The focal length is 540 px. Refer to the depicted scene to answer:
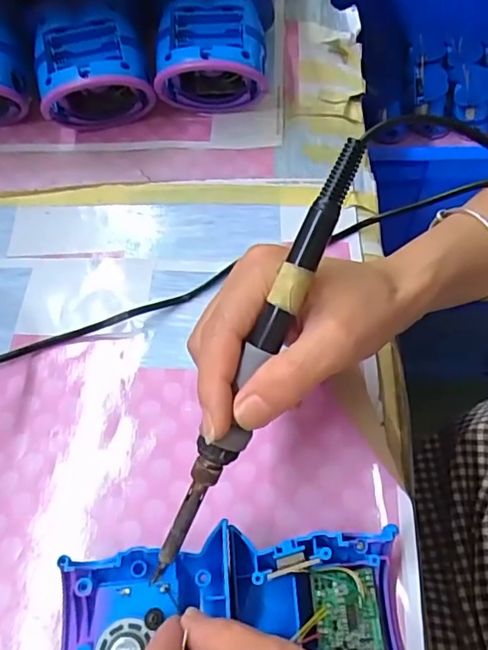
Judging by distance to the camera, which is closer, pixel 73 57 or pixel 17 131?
pixel 73 57

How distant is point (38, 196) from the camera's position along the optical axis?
15.72 inches

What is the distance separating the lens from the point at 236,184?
38.8 centimetres

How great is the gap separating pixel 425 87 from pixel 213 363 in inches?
30.51

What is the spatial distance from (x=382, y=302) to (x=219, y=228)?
0.168 metres

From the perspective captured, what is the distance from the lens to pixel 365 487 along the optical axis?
288 mm

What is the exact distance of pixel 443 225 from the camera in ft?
0.987

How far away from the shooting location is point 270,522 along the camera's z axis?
28.8 centimetres

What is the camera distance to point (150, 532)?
0.950 feet

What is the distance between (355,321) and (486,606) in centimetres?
29.3

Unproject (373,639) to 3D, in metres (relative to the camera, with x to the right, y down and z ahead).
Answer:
(0.059, 0.144, 0.245)

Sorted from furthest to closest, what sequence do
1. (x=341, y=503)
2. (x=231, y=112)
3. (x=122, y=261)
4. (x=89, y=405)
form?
1. (x=231, y=112)
2. (x=122, y=261)
3. (x=89, y=405)
4. (x=341, y=503)

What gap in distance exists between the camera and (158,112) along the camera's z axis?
0.426 meters

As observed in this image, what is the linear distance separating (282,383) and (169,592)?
0.393ft

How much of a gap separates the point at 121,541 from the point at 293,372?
148 millimetres

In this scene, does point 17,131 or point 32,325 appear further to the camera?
point 17,131

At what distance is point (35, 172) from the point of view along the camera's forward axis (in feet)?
1.352

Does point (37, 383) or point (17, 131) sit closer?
point (37, 383)

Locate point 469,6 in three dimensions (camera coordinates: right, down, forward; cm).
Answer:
(34.6, -48.9, 79.1)

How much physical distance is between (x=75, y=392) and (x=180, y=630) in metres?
0.155

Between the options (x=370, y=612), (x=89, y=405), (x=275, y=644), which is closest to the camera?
(x=275, y=644)

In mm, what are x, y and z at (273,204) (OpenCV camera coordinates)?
(22, -87, 381)

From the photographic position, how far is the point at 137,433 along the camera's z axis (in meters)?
0.315
